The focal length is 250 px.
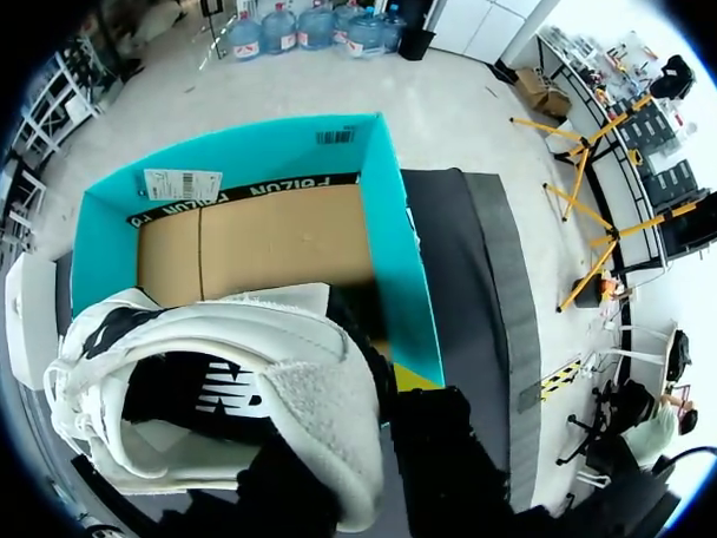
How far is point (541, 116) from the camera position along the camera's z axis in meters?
1.670

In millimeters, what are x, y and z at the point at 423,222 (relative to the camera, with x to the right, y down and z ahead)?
(101, -73, 371)

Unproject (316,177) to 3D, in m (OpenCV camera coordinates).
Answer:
(-0.059, -0.125, 0.322)

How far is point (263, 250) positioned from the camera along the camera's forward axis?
0.326 meters

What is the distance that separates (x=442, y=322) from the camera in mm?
342

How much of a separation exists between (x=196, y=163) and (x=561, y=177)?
240.9cm

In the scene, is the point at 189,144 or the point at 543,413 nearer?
the point at 189,144

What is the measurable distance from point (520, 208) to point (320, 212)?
60.71 inches

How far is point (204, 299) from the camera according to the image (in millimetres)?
305

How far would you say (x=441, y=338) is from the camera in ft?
1.109

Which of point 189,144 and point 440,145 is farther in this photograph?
point 440,145

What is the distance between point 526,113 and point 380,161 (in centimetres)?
250.8

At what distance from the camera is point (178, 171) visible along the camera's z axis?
0.727ft

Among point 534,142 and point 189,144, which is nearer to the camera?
point 189,144

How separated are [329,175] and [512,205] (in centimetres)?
148.0

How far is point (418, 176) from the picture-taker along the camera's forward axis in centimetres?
38.7

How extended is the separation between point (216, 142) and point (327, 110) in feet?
4.633

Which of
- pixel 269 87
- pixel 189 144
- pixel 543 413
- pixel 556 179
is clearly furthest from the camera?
pixel 556 179

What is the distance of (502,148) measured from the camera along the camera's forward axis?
4.762 ft

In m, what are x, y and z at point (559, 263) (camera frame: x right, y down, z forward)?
(1.393, -0.045, 1.310)

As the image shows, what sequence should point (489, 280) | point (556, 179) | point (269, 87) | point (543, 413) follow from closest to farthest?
point (489, 280) < point (543, 413) < point (269, 87) < point (556, 179)

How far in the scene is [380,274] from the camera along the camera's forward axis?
1.028 ft

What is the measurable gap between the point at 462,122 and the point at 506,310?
1.652m
